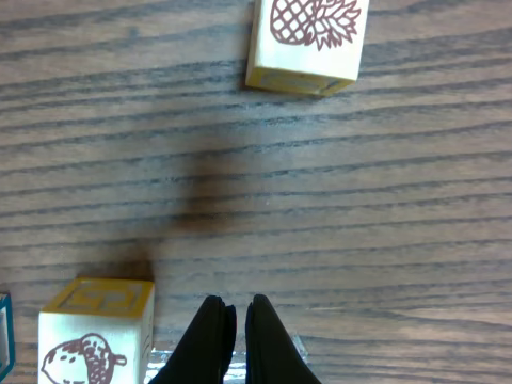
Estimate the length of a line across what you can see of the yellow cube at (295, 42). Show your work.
Real span ≈ 3.1 cm
Edge pixels: (252, 38), (360, 49)
Span in the image = sqrt((360 - 252)^2 + (49 - 38)^2) = 109 px
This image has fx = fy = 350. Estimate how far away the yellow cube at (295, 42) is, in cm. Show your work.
Distance = focal length * real span / span in the image = 350 * 3.1 / 109 = 10.0 cm
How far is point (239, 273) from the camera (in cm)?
13.3
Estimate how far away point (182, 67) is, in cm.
12.4
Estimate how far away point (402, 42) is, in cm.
12.6
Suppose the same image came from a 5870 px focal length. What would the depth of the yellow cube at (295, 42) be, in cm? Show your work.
Distance = focal length * real span / span in the image = 5870 * 3.1 / 109 = 166.9 cm
